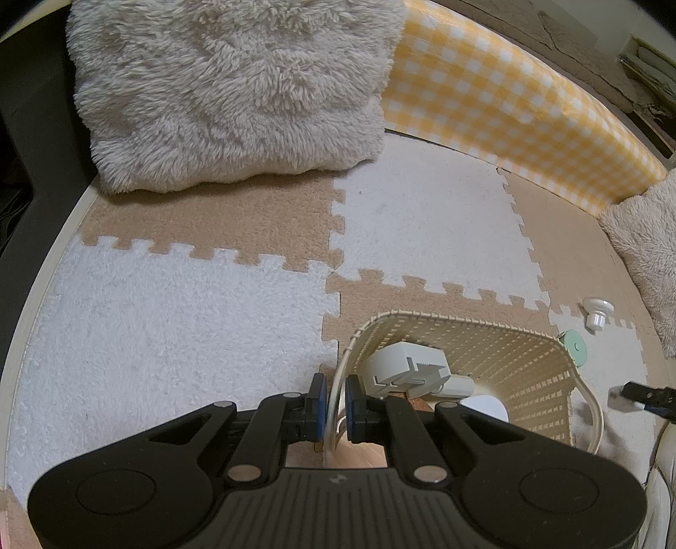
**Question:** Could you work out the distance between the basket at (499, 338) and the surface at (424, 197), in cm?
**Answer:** 24.3cm

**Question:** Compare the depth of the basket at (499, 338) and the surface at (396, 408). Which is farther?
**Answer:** the basket at (499, 338)

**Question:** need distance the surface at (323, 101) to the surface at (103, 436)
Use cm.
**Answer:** 36.0cm

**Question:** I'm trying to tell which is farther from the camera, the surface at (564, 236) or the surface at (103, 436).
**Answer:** the surface at (564, 236)

